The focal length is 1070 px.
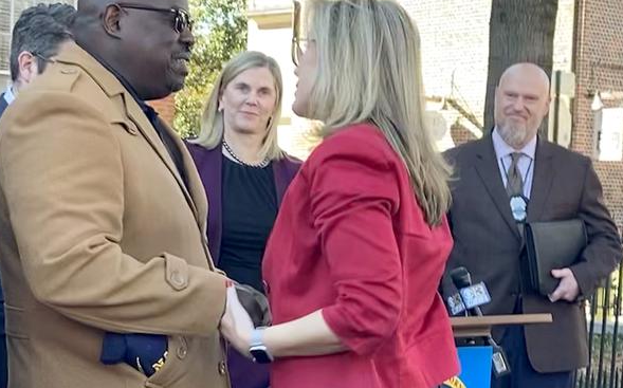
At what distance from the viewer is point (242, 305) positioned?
8.85 feet

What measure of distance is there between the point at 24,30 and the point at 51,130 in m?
1.69

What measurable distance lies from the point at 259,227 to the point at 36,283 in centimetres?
207

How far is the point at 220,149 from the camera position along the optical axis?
175 inches

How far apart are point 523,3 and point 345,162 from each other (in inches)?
203

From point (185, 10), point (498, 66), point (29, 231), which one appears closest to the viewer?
point (29, 231)

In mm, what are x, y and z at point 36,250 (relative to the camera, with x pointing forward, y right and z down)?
(2217, -579, 118)

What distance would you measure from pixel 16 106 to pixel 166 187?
393mm

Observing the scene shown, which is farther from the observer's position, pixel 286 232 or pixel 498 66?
pixel 498 66

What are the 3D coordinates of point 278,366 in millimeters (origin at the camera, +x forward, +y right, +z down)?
(2755, -85, 447)

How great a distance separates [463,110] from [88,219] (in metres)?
23.4

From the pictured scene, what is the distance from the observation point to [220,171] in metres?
4.38

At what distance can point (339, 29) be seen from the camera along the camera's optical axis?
280cm

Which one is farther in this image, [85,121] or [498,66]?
[498,66]

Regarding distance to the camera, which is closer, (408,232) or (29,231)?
(29,231)

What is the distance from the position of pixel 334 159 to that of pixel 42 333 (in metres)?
0.83

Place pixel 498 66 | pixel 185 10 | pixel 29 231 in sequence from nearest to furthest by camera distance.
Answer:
pixel 29 231, pixel 185 10, pixel 498 66

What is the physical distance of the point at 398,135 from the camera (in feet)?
9.06

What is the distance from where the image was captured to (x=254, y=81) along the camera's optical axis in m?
4.53

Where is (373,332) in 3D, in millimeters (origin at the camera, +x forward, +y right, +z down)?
(2564, 149, 332)

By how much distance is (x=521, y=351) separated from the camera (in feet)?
15.7

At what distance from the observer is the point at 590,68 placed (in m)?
23.9

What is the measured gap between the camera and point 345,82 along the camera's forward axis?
2779 millimetres
